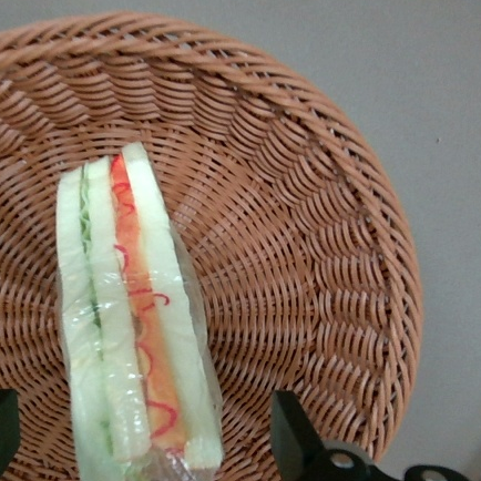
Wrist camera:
1. sideways offset the round reddish-brown wicker basket at column 310, row 242 vs gripper
No need to be exact.
The off-center distance of the round reddish-brown wicker basket at column 310, row 242 from the gripper centerline is 3 inches right.
2. In the robot's wrist image, does the tool tip move up or down to aim at the round reddish-brown wicker basket at column 310, row 242?
In my own camera frame, to point at the round reddish-brown wicker basket at column 310, row 242 I have to go up.
3. How far into the scene is the round reddish-brown wicker basket at column 310, row 242, counting from the camera? No need to be exact.
From where the picture was taken, the round reddish-brown wicker basket at column 310, row 242 is about 9 inches away.
